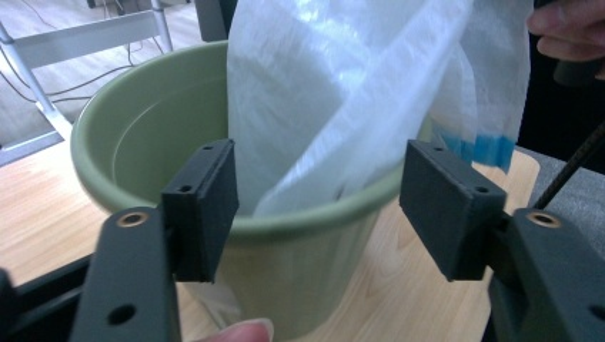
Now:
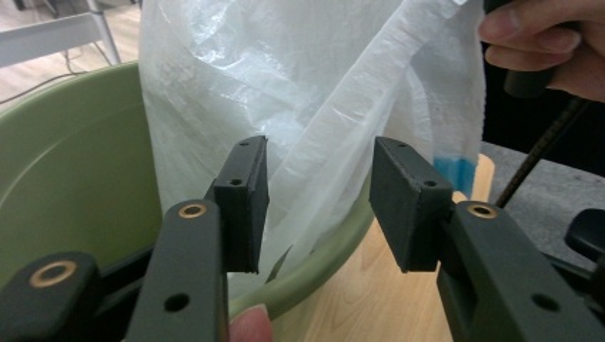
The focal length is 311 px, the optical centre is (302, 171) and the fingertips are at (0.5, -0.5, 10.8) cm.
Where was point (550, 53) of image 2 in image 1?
[596, 44]
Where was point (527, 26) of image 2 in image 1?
[572, 21]
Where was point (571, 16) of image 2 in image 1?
out of view
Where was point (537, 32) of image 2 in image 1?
[582, 26]
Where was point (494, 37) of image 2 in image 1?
[541, 29]
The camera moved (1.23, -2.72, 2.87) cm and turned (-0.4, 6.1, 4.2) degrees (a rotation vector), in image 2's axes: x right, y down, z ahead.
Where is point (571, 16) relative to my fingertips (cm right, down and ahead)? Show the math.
In image 1: out of view, so can't triangulate
Depth by eye ≈ 14.2 cm
Right of the camera = (x - centre x) * depth / focal length = (571 - 302) * 14.2 / 311 = 12.3 cm
Down from the camera = (y - centre y) * depth / focal length = (16 - 171) * 14.2 / 311 = -7.1 cm
From the fingertips = (right, down, depth) - fingertips = (12.3, -7.1, 14.2) - (0.5, -0.5, 10.8) = (11.8, -6.6, 3.4) cm
Between the fingers? no
